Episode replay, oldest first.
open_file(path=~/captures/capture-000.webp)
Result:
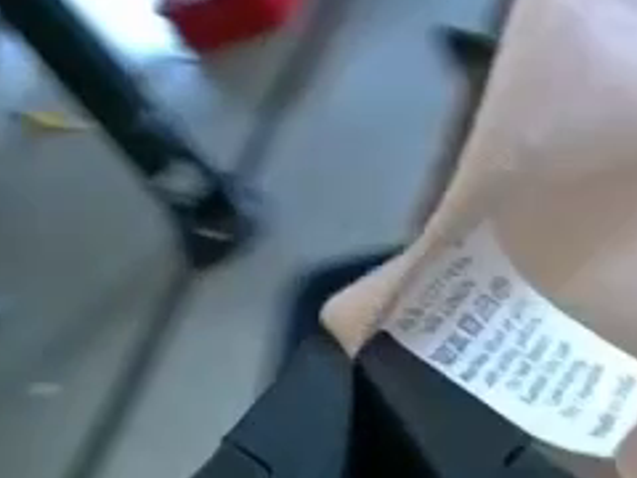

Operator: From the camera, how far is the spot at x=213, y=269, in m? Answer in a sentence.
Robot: The estimated depth of the spot at x=213, y=269 from the camera is 2.08 m.
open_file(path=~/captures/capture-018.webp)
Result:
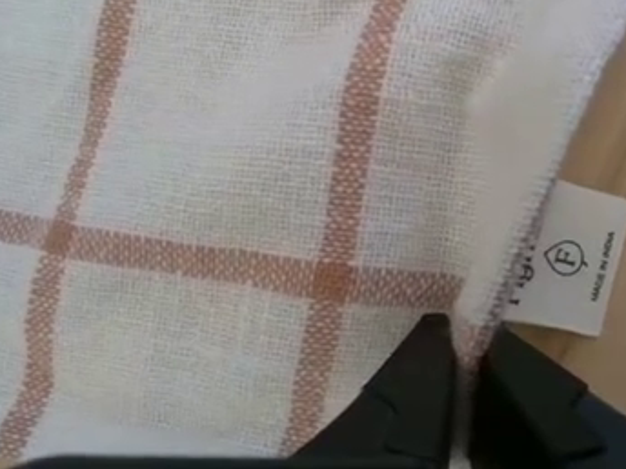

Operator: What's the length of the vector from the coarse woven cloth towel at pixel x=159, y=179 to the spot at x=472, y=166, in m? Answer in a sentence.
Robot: The coarse woven cloth towel at pixel x=159, y=179 and the spot at x=472, y=166 sit about 0.06 m from each other.
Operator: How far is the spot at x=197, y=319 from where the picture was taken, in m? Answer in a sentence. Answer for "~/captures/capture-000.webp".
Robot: The z-distance from the camera to the spot at x=197, y=319 is 1.99 m.
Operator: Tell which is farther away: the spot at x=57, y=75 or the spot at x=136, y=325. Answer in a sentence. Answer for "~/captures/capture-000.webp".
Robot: Of the spot at x=57, y=75 and the spot at x=136, y=325, the one with the larger depth is the spot at x=136, y=325.
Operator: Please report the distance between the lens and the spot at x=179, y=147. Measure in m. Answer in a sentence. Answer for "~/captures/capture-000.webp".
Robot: The camera depth at the spot at x=179, y=147 is 2.00 m.
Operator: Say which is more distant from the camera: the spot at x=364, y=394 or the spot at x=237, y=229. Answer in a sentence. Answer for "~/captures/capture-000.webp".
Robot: Checking the spot at x=364, y=394 against the spot at x=237, y=229, the farther from the camera turns out to be the spot at x=237, y=229.
